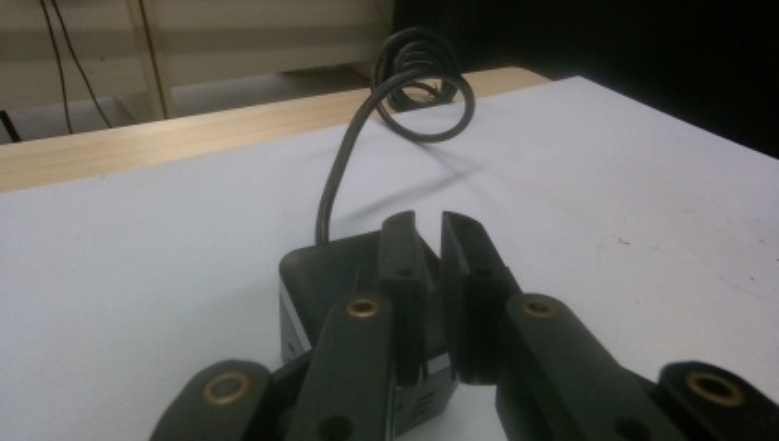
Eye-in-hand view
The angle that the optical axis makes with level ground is 40°.
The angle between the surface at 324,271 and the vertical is 90°.
